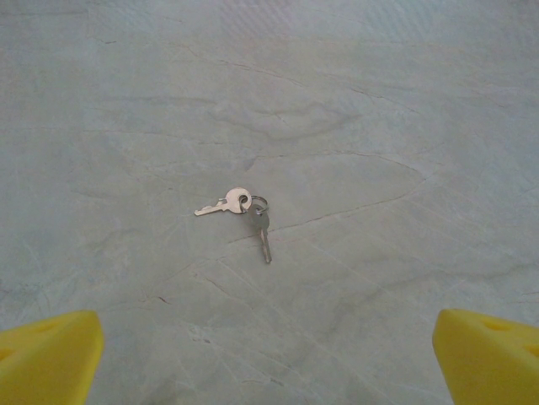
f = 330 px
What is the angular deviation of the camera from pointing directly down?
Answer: ~36°
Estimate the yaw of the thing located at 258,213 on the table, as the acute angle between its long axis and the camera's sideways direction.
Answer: ~72°
